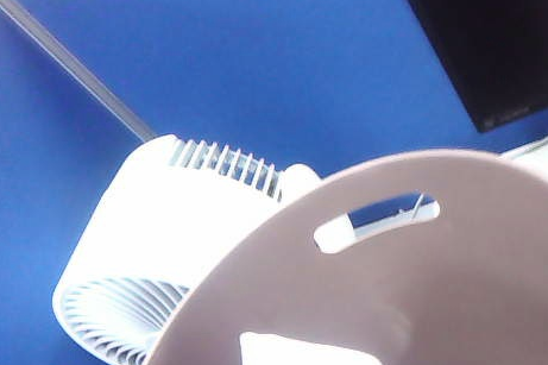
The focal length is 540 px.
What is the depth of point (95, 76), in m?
0.56
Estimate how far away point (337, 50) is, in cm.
50.9
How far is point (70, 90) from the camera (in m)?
0.54
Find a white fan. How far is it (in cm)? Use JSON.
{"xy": [182, 201], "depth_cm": 39.9}
